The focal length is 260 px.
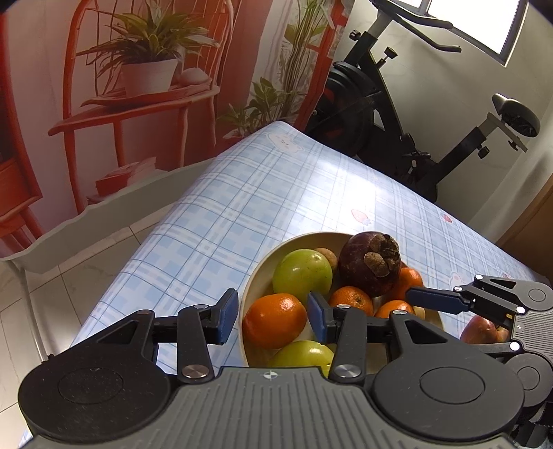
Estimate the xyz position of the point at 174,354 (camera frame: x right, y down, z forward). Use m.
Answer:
(-0.073, 0.086, 0.163)

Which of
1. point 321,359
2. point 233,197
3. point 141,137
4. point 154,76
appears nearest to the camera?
point 321,359

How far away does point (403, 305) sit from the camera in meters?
0.194

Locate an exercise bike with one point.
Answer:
(397, 114)

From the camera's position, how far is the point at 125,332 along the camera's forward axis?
7.7 cm

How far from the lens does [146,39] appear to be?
381 millimetres

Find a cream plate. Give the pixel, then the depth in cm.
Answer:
[255,276], 18.9 cm

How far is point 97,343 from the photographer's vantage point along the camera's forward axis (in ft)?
0.207

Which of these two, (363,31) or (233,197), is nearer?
(233,197)

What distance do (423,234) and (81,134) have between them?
2.270 feet

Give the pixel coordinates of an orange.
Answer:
[274,319]

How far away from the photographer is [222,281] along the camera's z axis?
212 mm

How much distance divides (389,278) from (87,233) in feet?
2.463

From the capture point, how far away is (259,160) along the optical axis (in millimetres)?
342

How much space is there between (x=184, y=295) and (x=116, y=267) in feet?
2.116

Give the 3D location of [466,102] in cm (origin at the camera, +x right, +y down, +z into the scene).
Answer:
(88.0, -60.8, 83.8)

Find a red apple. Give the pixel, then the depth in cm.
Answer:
(484,329), 18.5 cm

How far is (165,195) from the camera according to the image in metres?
0.755

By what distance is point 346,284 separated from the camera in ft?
0.691

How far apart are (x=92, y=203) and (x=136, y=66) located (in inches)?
14.42

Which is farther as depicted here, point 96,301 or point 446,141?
point 446,141
